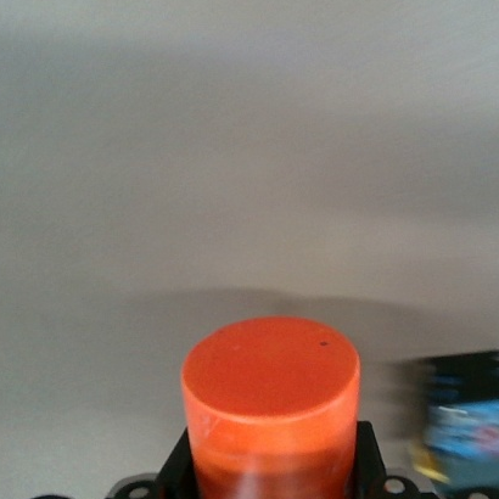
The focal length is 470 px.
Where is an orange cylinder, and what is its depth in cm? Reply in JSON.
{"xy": [272, 382], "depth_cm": 11.0}
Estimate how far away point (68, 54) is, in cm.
13.4
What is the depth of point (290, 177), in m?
0.151
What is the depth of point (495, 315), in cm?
17.5
